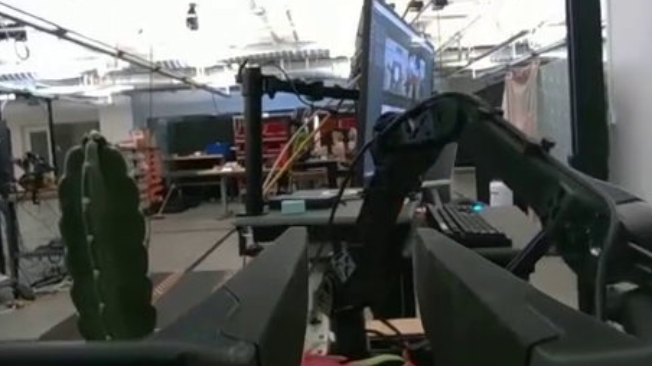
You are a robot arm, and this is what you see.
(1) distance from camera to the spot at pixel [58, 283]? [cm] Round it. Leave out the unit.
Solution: 396
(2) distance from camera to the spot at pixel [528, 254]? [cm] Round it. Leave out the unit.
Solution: 67
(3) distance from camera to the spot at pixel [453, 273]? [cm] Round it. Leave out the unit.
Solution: 8
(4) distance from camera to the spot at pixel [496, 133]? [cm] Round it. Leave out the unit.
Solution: 44
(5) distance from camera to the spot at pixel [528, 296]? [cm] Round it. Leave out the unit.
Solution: 7
